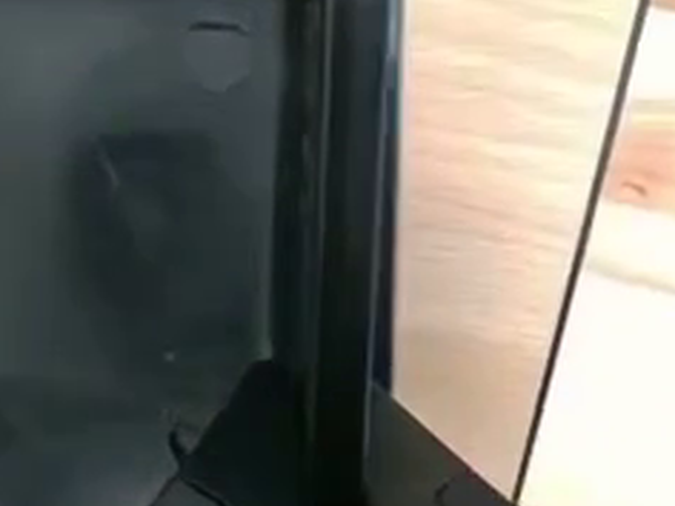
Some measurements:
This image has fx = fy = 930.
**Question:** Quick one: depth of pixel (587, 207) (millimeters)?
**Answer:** Approx. 200mm

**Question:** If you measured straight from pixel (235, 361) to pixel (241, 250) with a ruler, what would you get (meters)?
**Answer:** Approx. 0.023m

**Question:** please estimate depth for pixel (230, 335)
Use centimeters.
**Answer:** Approx. 17.9cm

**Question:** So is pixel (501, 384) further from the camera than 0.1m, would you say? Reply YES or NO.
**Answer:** YES

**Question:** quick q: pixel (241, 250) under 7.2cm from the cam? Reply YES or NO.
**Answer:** NO

